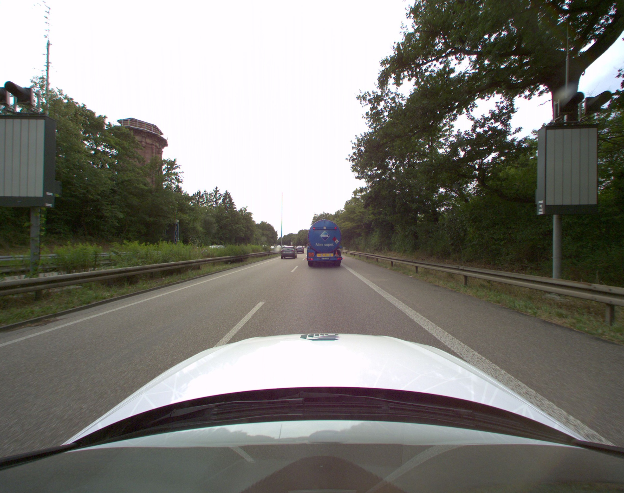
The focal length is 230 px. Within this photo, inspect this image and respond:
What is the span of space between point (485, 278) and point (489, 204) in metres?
7.53

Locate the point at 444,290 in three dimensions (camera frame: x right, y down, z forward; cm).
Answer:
(426, 148, 778)

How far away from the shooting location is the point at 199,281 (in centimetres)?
1059

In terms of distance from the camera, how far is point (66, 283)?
6.22m

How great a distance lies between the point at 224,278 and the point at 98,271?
4617mm

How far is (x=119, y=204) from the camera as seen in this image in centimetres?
2908

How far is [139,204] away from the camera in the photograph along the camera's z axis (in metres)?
31.2

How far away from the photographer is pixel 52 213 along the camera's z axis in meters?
23.0

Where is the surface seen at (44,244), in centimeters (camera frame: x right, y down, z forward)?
(-2517, -6, 2162)

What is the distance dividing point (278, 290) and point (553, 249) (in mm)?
9586

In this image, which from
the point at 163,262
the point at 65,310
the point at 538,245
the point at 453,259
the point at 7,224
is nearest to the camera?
the point at 65,310

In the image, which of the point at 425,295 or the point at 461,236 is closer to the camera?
the point at 425,295

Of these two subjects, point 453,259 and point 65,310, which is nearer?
point 65,310

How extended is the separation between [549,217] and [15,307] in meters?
16.1

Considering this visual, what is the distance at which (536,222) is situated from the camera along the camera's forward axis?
9.28 metres

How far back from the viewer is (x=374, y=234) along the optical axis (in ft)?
123

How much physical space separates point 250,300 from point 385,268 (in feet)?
36.1

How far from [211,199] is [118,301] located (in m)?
78.1

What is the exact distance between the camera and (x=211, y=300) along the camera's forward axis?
6863 millimetres

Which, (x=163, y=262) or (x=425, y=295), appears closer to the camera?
(x=425, y=295)

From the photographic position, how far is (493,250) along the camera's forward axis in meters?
12.0

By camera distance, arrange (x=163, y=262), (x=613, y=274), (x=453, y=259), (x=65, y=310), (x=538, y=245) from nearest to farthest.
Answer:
(x=65, y=310) → (x=613, y=274) → (x=538, y=245) → (x=163, y=262) → (x=453, y=259)

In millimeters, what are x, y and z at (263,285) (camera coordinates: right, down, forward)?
(-2083, 1569, 9126)
